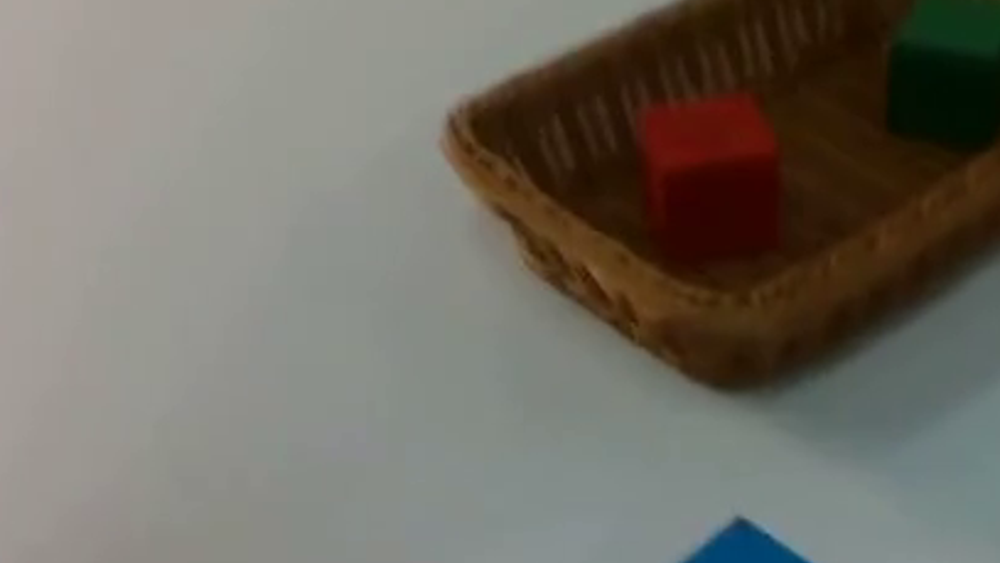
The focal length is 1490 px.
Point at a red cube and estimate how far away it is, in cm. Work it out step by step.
Position in the image: (711, 151)
Edges: (705, 99), (720, 259)
Size in pixels = √((720 − 705)² + (259 − 99)²) = 161 px
True size ≈ 6.5 cm
Distance = focal length × true size ÷ size in pixels = 1490 × 6.5 ÷ 161 = 60.2 cm
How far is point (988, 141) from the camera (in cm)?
67.4
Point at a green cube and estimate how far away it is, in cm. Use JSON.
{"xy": [957, 40], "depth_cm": 65.3}
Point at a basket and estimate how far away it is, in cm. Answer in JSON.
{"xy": [716, 315], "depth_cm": 51.9}
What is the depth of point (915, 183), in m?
0.663
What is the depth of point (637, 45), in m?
0.662
